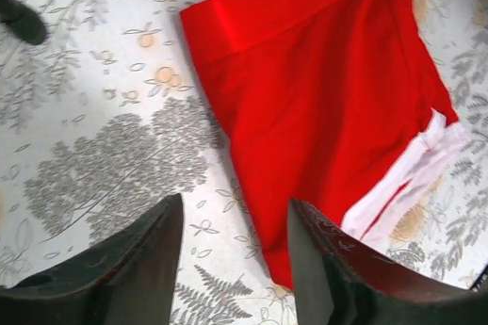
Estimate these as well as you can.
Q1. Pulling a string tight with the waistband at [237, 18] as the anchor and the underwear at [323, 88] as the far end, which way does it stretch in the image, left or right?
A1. right

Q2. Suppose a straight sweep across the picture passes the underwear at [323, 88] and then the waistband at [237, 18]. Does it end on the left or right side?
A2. left

